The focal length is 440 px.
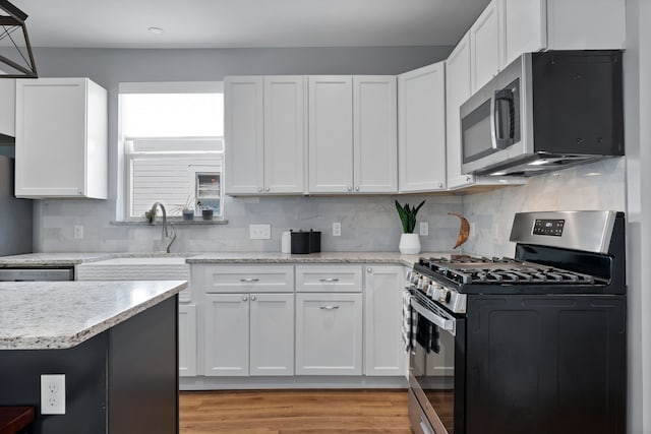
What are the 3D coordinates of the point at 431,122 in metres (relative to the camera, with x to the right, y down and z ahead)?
(0.76, -0.67, 3.14)

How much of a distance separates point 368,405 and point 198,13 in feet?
9.52

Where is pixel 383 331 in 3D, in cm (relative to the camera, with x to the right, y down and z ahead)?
(40, 79, 304)

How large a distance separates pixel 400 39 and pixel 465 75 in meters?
1.08

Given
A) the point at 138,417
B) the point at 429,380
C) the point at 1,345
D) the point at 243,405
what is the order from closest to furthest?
the point at 1,345
the point at 138,417
the point at 429,380
the point at 243,405

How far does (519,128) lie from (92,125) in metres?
3.09

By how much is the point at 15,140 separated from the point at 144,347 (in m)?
2.74

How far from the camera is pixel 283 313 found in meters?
3.04

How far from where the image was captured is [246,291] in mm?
3043

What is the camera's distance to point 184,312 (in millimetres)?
3033

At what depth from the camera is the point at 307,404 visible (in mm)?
2850

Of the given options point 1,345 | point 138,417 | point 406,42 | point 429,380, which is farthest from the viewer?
point 406,42

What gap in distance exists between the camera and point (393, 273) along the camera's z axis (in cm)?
303

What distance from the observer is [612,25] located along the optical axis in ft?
5.72

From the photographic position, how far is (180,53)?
12.2 ft

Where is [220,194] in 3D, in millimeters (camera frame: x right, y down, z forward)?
(-901, -191, 3771)

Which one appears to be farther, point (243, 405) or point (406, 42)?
point (406, 42)

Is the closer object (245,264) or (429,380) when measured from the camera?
(429,380)

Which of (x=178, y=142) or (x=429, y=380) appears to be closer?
(x=429, y=380)

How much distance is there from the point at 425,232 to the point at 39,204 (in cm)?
324

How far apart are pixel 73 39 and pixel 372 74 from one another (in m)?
2.43

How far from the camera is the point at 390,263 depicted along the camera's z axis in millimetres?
3035

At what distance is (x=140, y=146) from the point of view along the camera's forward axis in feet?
12.4
